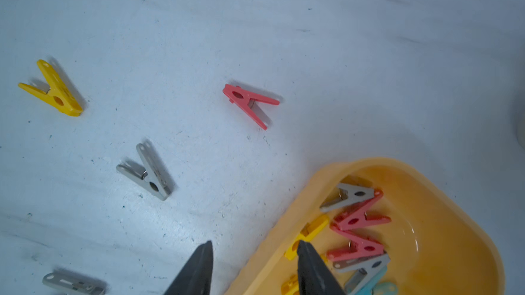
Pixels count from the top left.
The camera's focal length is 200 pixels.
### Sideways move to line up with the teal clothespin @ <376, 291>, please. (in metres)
That's 0.124 m right.

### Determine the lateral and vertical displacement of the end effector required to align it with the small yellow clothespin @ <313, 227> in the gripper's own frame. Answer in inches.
It's 2.2 in right and 2.8 in down.

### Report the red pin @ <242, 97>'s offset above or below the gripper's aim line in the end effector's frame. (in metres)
You'd move 0.034 m up.

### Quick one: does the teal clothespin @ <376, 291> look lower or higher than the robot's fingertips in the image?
The teal clothespin @ <376, 291> is lower in the image.

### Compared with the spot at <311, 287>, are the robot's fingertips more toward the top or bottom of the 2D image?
The robot's fingertips are closer to the top edge than the spot at <311, 287>.

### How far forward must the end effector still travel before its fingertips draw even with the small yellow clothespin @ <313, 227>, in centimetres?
Estimated 7.8 cm.

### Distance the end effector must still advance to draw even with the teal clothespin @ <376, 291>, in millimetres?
About 58 mm.

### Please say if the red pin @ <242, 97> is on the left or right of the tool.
Hmm, left.

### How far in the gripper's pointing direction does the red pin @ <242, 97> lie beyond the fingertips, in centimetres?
That'd be 13.3 cm.

